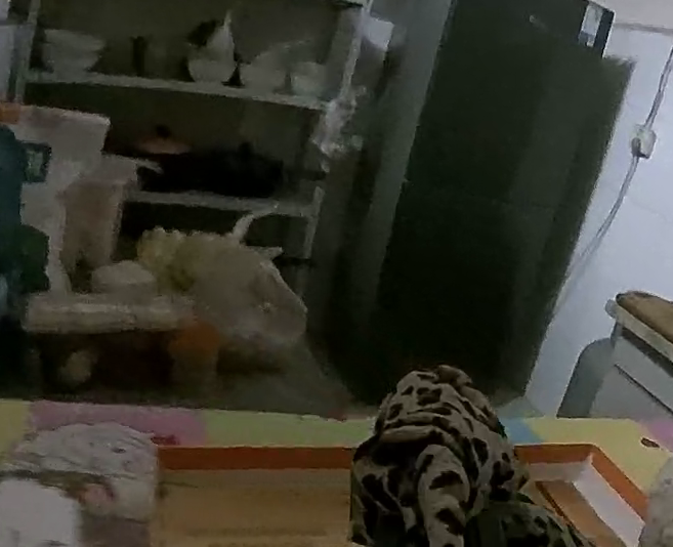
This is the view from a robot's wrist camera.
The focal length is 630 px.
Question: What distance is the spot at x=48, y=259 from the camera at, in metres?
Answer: 1.20m

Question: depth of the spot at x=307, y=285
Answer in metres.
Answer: 2.26m

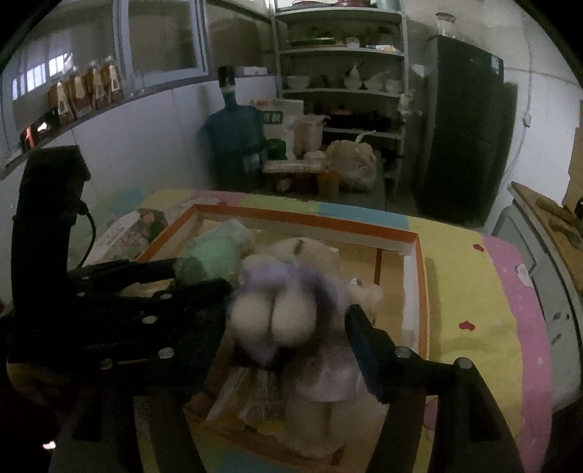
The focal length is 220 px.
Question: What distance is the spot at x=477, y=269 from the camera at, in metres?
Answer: 0.20m

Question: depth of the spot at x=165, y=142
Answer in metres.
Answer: 0.69m

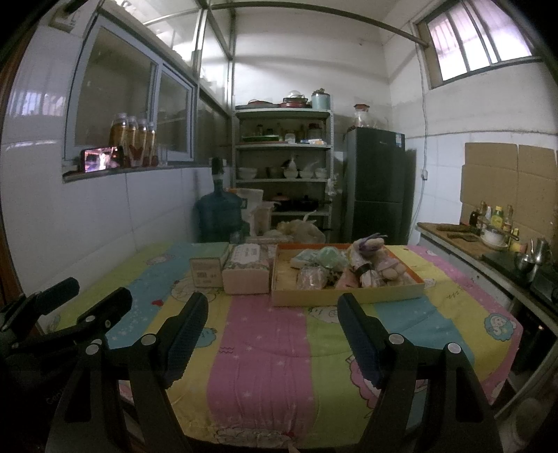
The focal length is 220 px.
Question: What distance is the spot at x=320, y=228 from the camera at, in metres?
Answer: 2.26m

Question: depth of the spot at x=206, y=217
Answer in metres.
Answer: 1.18m

